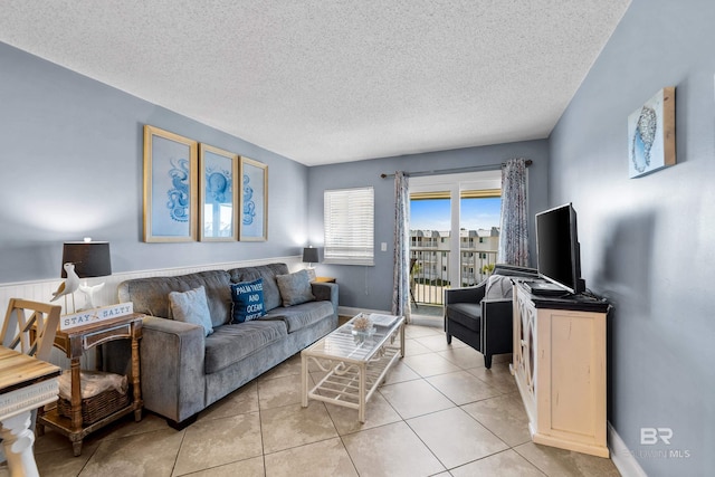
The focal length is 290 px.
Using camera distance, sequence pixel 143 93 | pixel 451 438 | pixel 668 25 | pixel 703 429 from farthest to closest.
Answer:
pixel 143 93
pixel 451 438
pixel 668 25
pixel 703 429

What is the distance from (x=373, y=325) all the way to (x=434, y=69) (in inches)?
88.1

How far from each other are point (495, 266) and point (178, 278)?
3.49 metres

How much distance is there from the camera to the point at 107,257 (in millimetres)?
2096

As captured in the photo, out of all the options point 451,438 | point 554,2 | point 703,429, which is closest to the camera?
point 703,429

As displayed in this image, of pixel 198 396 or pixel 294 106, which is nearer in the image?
pixel 198 396

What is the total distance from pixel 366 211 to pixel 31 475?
4097mm

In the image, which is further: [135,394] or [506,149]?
[506,149]

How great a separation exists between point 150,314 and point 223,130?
2.17 m

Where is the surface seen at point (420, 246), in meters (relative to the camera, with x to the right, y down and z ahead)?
(1.02, 0.13, 4.75)

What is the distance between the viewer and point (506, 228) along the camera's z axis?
3791 millimetres

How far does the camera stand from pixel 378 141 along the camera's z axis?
3.86 metres

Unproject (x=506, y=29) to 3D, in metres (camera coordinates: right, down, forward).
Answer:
(0.91, -1.28, 1.79)

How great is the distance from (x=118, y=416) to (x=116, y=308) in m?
0.71

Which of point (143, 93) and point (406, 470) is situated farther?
point (143, 93)

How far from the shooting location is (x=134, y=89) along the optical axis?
8.23ft

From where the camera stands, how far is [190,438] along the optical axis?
1906mm

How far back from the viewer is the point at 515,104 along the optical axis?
9.20ft

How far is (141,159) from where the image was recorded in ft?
8.75

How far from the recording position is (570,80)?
2367 mm

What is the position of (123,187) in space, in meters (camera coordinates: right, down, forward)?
(-2.03, -0.45, 2.54)

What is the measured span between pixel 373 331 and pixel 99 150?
2738mm

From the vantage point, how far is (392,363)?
116 inches
